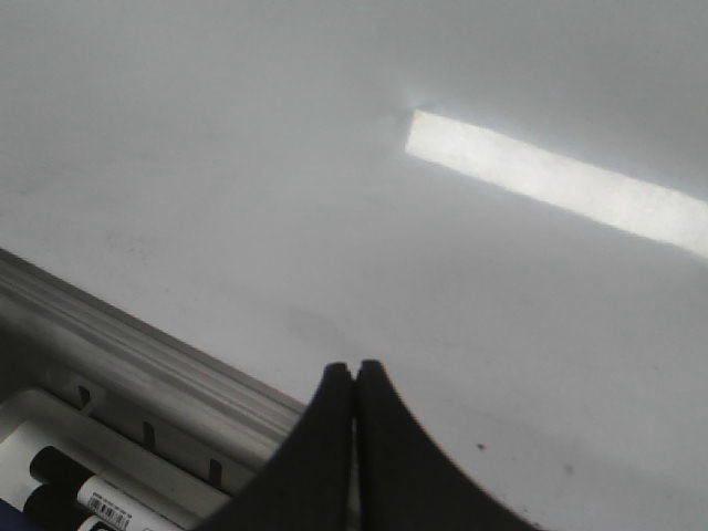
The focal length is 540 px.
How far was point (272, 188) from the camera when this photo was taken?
0.18 metres

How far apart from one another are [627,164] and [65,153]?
18.1 centimetres

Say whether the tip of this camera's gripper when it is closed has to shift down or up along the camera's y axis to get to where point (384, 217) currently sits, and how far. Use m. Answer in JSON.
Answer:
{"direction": "up", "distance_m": 0.043}

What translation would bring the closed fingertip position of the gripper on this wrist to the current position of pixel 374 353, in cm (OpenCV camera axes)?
(0.4, -0.3, 4.2)

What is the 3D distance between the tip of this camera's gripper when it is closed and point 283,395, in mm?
48

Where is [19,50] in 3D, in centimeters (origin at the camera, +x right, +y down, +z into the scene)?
(-12.2, -7.3, 19.6)

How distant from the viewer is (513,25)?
0.559 ft

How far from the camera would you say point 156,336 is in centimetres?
16.6

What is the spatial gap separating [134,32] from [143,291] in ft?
0.30

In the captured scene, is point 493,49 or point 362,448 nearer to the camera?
point 362,448

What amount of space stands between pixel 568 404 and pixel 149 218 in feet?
0.46

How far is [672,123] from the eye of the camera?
6.33 inches

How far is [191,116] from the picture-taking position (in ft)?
0.60

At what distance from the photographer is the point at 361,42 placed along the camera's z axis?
0.18 metres

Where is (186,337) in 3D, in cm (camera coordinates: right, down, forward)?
(-5.2, 2.5, 16.4)

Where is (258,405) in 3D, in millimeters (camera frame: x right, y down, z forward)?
(-30, 45, 163)

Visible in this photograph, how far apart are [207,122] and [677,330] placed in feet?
0.52

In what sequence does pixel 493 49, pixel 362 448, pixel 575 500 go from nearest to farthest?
pixel 362 448
pixel 575 500
pixel 493 49

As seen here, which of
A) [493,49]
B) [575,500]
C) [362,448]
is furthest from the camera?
[493,49]

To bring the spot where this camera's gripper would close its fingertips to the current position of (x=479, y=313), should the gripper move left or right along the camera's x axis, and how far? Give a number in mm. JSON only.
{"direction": "right", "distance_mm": 35}

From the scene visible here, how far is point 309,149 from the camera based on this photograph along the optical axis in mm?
178

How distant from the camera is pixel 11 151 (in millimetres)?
186

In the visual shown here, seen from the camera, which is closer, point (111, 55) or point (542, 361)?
point (542, 361)

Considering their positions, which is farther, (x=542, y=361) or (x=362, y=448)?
(x=542, y=361)

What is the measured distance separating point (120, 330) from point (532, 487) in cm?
13.3

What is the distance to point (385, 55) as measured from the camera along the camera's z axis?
0.18 m

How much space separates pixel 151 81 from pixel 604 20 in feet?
0.48
